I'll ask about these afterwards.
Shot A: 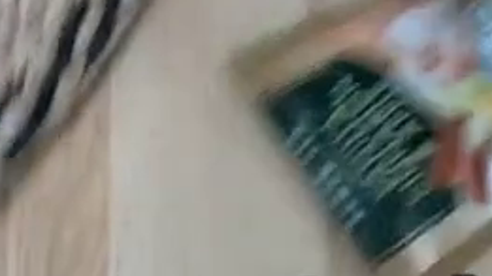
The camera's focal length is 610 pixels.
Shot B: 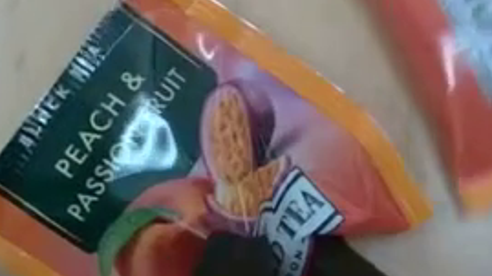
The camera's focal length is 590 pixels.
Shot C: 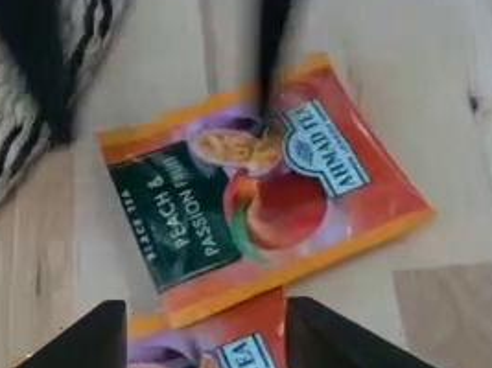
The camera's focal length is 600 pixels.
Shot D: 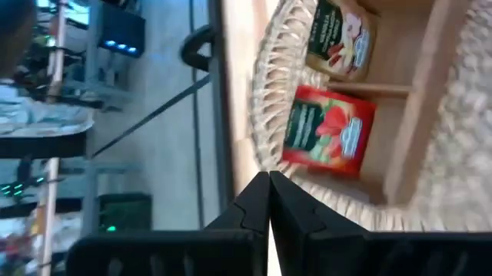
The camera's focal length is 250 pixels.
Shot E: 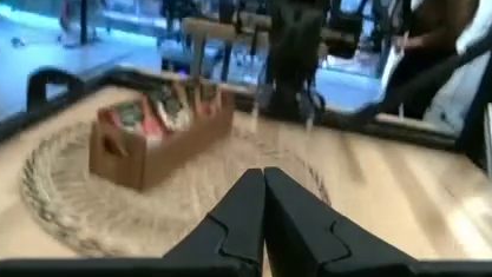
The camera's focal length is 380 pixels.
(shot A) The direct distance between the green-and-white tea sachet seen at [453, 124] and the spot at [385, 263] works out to 0.036 meters.
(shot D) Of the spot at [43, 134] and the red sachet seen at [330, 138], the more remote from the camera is the spot at [43, 134].
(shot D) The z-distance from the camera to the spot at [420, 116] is 0.158 meters.
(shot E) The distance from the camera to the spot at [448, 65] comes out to 0.748 meters.
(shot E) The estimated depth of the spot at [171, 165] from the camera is 0.465 meters.
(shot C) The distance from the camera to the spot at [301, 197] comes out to 0.172 meters.
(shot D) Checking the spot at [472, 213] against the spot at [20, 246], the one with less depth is the spot at [472, 213].
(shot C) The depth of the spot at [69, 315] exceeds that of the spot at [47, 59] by 0.021 meters.
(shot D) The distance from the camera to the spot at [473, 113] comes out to 0.171 meters.
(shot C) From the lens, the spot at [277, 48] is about 0.131 meters away.
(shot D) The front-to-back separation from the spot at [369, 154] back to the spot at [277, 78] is 0.106 meters.
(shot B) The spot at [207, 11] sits 0.102 meters from the camera.
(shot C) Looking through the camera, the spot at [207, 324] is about 0.156 meters away.
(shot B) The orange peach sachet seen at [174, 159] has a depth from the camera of 0.098 meters.
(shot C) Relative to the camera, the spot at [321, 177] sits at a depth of 0.175 meters.
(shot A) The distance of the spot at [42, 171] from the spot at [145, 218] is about 0.022 meters.
